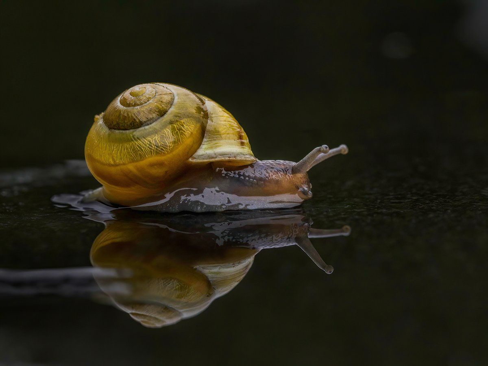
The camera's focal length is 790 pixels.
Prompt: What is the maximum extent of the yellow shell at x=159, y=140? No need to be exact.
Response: I'd guess 19 mm.

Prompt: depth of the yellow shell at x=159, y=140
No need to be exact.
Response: Looks like 94 mm.

